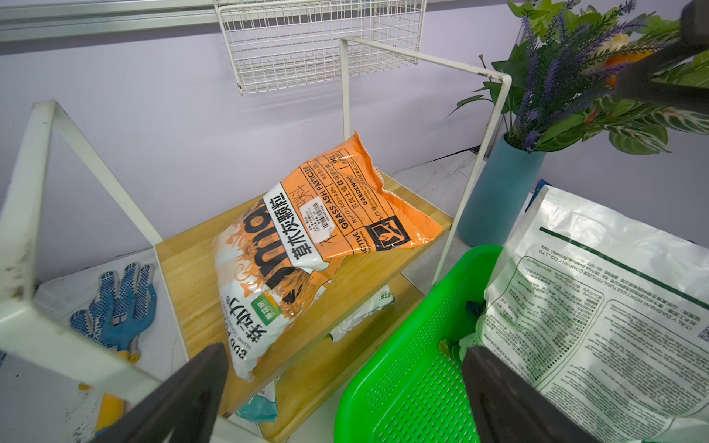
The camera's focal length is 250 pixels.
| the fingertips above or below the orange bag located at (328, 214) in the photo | below |
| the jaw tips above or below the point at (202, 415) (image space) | above |
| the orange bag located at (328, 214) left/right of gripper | left |
